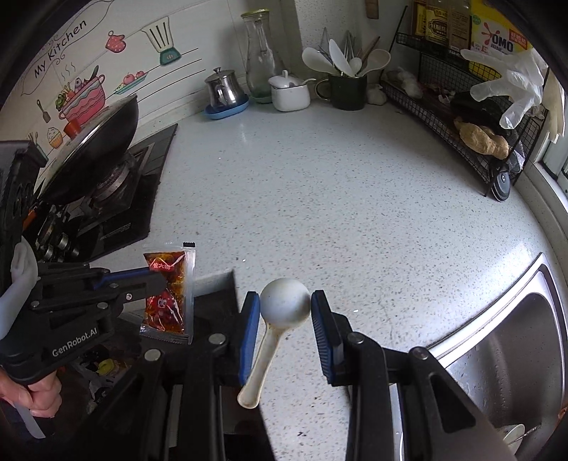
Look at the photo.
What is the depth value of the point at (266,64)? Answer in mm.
approximately 373 millimetres
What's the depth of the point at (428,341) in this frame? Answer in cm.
approximately 16.4 centimetres
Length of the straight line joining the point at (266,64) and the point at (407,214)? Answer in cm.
approximately 44.6 centimetres
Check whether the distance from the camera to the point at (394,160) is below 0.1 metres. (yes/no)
no
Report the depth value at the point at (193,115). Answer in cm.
approximately 50.9 centimetres
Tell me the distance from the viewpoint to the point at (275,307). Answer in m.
approximately 0.123 metres
